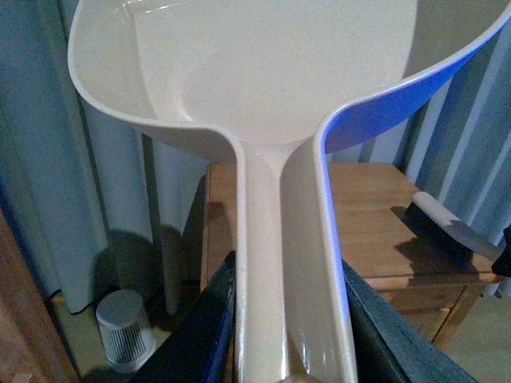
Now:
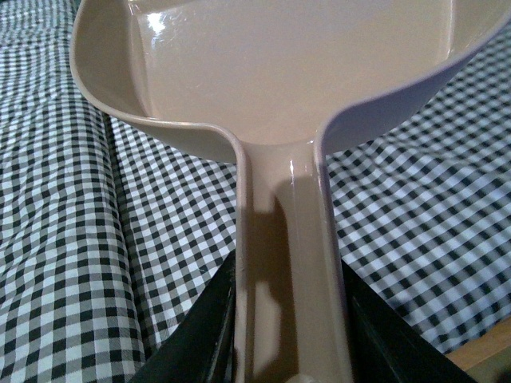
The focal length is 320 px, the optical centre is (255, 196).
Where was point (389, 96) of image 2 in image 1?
moved
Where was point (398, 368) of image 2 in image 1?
on the gripper
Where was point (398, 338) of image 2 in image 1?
on the gripper
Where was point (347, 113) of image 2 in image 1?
moved
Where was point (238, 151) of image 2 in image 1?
moved
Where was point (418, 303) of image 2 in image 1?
hidden
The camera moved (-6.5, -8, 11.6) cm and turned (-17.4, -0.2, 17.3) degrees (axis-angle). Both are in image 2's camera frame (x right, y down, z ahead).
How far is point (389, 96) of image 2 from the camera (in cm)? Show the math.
Match in image 1: it moved, so can't triangulate
Estimated depth: about 9.6 cm
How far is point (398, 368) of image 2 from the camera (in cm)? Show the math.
Match in image 1: it moves with the camera, so can't triangulate
Estimated depth: about 6.4 cm
